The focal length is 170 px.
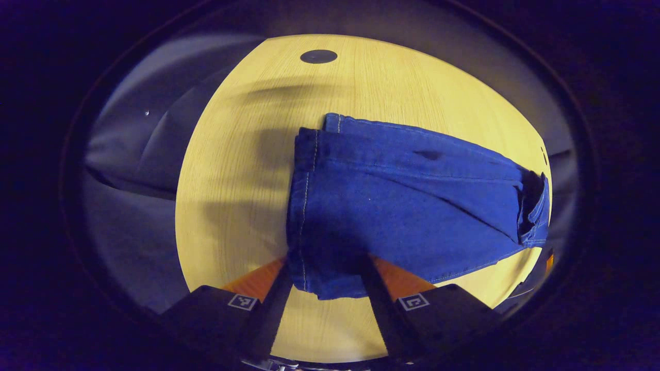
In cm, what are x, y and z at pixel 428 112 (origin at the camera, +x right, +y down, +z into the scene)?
(11.6, -10.1, 14.8)

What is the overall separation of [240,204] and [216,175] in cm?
5.0

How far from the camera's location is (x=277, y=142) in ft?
0.49

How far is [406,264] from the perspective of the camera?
0.394 feet

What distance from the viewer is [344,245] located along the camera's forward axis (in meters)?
0.13

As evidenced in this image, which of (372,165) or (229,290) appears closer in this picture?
(229,290)

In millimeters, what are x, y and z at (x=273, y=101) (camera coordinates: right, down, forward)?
(-64, -114, 159)

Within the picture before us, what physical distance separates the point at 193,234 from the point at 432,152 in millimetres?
287

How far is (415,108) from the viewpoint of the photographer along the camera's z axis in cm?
15.0

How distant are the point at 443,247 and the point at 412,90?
20.7 centimetres

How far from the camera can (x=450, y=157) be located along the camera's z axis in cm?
13.1

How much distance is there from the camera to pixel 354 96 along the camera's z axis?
0.508 feet

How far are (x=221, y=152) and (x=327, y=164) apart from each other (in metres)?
0.12

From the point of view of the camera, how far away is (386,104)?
0.15 metres

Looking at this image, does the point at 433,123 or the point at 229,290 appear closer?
the point at 229,290

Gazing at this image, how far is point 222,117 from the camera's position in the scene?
162 millimetres

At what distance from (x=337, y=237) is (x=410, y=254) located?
68 millimetres

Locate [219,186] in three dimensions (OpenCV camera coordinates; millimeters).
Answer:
(-118, -3, 149)

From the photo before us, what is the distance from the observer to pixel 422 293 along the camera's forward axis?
0.06 meters

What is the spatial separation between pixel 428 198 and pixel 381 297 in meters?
0.10
